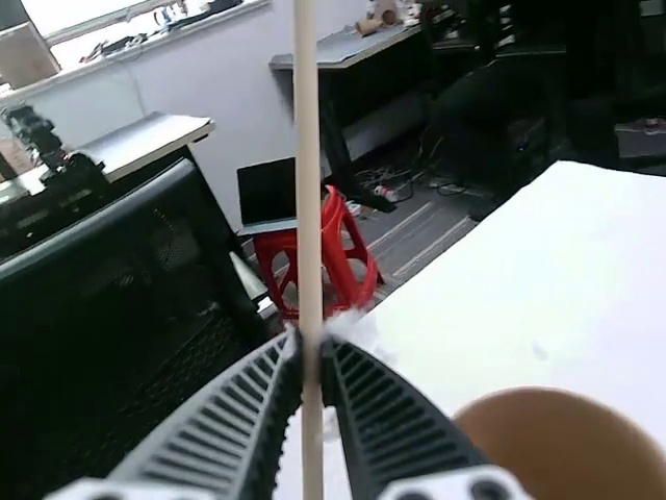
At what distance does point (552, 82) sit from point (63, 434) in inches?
62.31

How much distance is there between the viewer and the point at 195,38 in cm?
205.4

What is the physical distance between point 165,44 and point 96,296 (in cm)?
177.5

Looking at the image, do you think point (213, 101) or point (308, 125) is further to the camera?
point (213, 101)

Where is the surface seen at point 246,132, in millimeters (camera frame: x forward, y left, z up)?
(2284, 428, 577)

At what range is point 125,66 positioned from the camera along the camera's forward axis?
191.9cm

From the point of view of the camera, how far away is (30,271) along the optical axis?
0.484 m

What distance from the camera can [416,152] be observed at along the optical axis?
2.536m

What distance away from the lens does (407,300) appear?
0.481 m

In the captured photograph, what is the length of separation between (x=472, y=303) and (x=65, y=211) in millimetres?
994

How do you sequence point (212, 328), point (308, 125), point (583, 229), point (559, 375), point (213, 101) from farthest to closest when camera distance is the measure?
point (213, 101) → point (212, 328) → point (583, 229) → point (559, 375) → point (308, 125)

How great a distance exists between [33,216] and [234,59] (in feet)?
4.609

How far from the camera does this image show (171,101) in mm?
2054

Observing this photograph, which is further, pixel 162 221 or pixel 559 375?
pixel 162 221

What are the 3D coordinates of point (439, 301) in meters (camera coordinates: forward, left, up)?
(0.461, -0.104, -0.049)

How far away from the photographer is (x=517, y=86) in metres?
1.582

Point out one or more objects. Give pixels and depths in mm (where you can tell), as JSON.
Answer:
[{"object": "single wooden chopstick", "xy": [307, 156], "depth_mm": 127}, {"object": "black chair", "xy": [116, 302], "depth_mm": 564}, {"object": "red stool", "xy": [333, 261]}]

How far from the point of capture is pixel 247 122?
7.473ft
